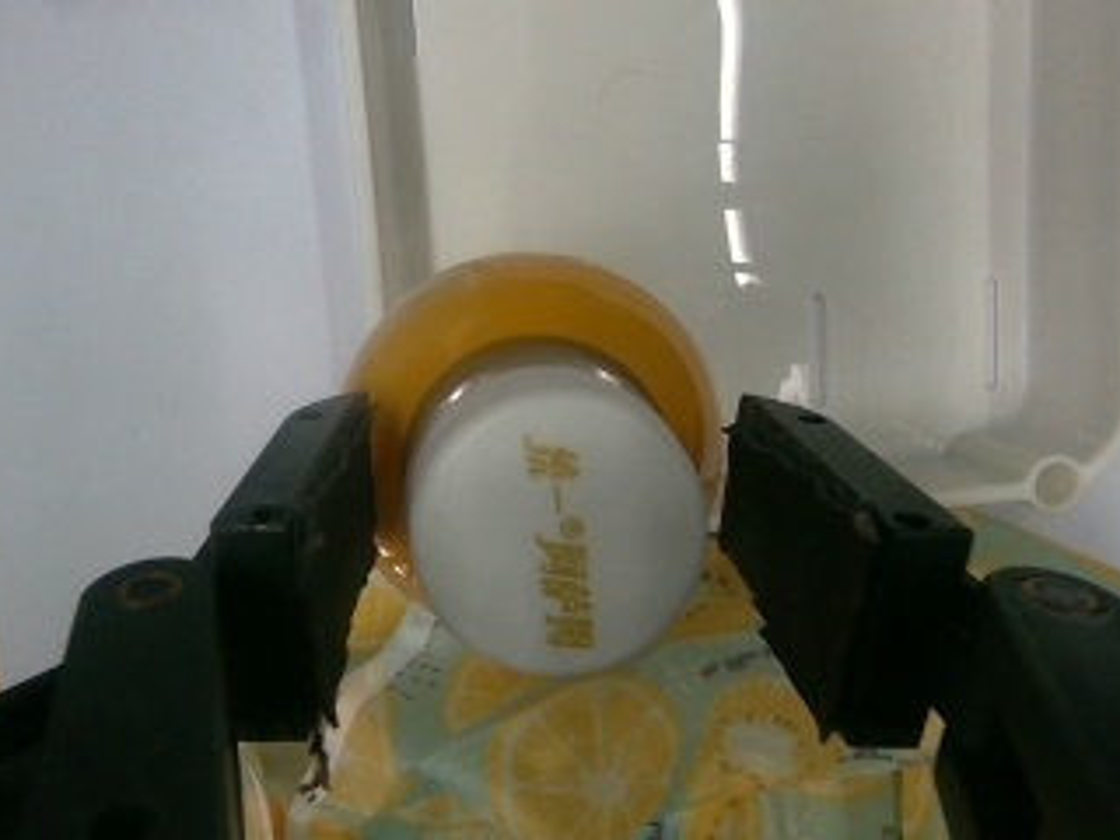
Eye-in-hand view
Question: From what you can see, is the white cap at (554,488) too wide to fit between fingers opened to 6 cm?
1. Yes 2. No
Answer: 2

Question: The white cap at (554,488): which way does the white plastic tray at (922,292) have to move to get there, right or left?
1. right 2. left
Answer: 2

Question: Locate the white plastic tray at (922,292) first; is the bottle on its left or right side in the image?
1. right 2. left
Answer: 2

